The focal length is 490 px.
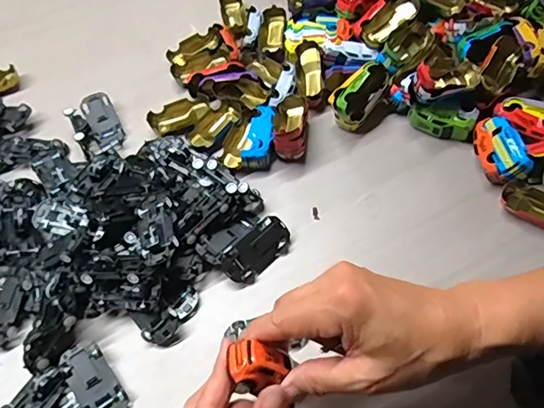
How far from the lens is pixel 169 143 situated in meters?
0.48

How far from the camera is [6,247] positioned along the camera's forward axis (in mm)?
443

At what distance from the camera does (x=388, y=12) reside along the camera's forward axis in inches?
20.61

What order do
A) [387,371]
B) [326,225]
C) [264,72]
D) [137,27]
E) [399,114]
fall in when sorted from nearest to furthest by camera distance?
[387,371], [326,225], [399,114], [264,72], [137,27]

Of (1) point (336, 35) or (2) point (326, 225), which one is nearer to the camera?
(2) point (326, 225)

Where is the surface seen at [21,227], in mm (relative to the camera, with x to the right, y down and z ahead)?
(-220, 21, 445)

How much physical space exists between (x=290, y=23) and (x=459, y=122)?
224 millimetres

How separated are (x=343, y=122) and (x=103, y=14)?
0.36 meters

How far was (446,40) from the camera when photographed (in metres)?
0.51

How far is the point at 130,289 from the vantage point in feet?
1.28

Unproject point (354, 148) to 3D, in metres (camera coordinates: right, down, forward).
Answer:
(0.082, -0.055, 0.482)

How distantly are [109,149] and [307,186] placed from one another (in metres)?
0.20

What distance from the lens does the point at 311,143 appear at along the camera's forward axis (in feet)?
1.63

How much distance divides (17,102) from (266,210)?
310 mm

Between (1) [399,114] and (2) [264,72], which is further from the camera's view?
(2) [264,72]

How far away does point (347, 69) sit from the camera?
19.98 inches

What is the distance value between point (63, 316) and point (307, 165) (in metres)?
0.25

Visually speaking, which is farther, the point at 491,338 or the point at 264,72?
the point at 264,72

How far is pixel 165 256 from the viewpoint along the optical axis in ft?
1.29

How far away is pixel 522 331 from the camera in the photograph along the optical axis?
10.81 inches

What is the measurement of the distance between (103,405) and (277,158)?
0.846 feet

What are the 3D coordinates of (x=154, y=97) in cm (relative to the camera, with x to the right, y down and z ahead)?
(-12.8, -11.6, 54.3)

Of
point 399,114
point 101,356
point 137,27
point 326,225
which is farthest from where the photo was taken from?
point 137,27
